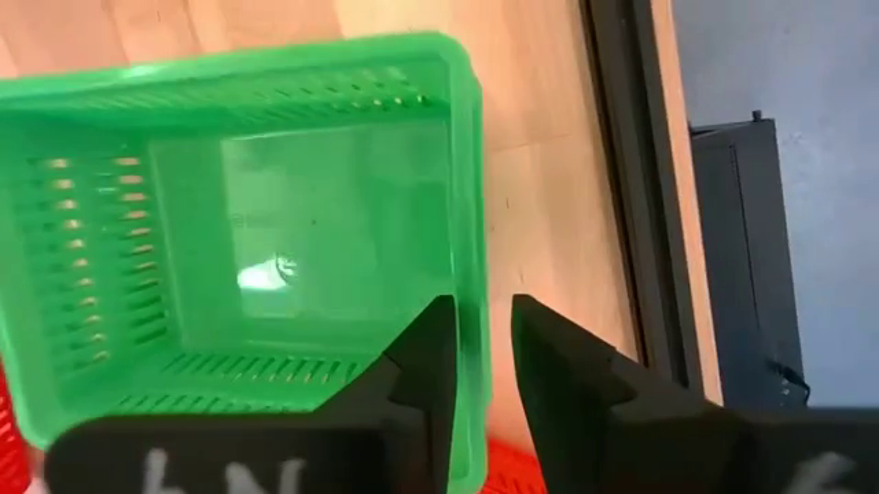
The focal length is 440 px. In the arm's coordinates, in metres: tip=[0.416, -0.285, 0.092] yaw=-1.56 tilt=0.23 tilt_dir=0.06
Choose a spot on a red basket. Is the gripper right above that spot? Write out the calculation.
Red basket: pixel (514, 467)
Going straight down, the gripper lands at: (481, 322)
Gap right in the picture ≈ 0.026 m
Gap up in the picture ≈ -0.103 m
Picture right, in the arm's axes = (cos(yaw), sin(yaw)) = (cos(-1.56), sin(-1.56)) = (0.011, -1.000)
Picture up, in the arm's axes = (-sin(yaw), cos(yaw)) = (1.000, 0.011)
Move = gap right × picture right + gap up × picture up = 0.026 × (0.011, -1.000) + (-0.103) × (1.000, 0.011) = (-0.103, -0.027) m
New position = tip + move = (0.416, -0.285) + (-0.103, -0.027) = (0.313, -0.312) m
Length of the move = √((-0.103)² + (-0.027)²) = 0.106 m
Lined up (within 0.02 m)? 0.106 ≥ 0.02, so no
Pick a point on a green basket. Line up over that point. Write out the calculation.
Green basket: pixel (242, 187)
Going straight down, the gripper lands at: (481, 322)
Gap right in the picture ≈ -0.095 m
Gap up in the picture ≈ 0.033 m
Picture right, in the arm's axes = (cos(yaw), sin(yaw)) = (cos(-1.56), sin(-1.56)) = (0.011, -1.000)
Picture up, in the arm's axes = (-sin(yaw), cos(yaw)) = (1.000, 0.011)
Move = gap right × picture right + gap up × picture up = -0.095 × (0.011, -1.000) + 0.033 × (1.000, 0.011) = (0.032, 0.095) m
New position = tip + move = (0.416, -0.285) + (0.032, 0.095) = (0.448, -0.190) m
Length of the move = √(0.032² + 0.095²) = 0.100 m
Lined up already (within 0.02 m)? 0.100 ≥ 0.02, so no
